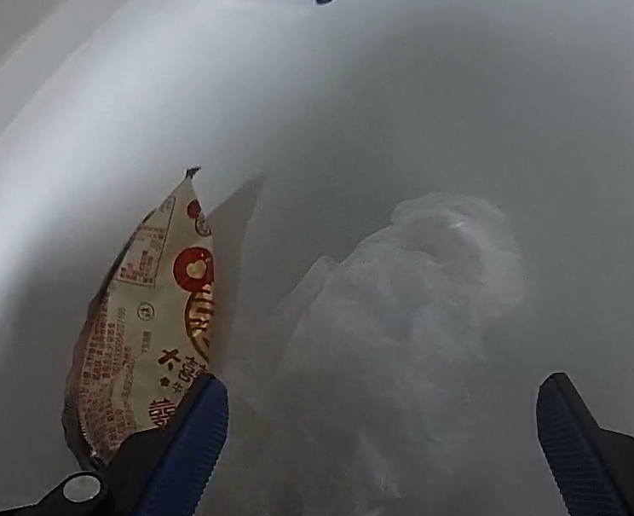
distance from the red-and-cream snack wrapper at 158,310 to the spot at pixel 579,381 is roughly 5.2 in
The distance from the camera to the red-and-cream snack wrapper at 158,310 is 6.6 in.
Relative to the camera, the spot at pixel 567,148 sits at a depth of 6.5 in.
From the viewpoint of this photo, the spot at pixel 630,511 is 2.5 in away.
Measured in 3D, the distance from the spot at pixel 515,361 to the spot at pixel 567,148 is 3.1 in.
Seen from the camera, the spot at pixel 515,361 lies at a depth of 5.4 in.
